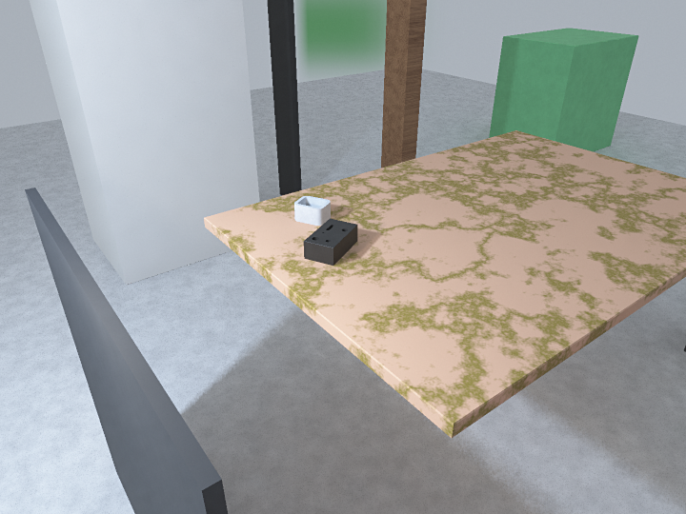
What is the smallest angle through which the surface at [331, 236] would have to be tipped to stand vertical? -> 89°
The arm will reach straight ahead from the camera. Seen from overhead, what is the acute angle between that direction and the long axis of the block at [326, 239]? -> 26°
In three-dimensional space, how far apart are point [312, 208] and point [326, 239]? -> 0.17 meters
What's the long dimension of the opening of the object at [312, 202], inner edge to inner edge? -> 0.06 meters
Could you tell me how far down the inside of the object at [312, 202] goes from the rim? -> 0.04 meters
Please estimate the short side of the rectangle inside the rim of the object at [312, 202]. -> 0.05 meters
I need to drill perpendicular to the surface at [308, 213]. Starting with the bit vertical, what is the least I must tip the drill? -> 90°
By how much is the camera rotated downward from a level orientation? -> 30°
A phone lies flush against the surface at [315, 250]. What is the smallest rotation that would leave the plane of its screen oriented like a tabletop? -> 90°
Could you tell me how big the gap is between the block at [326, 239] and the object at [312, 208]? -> 0.06 meters
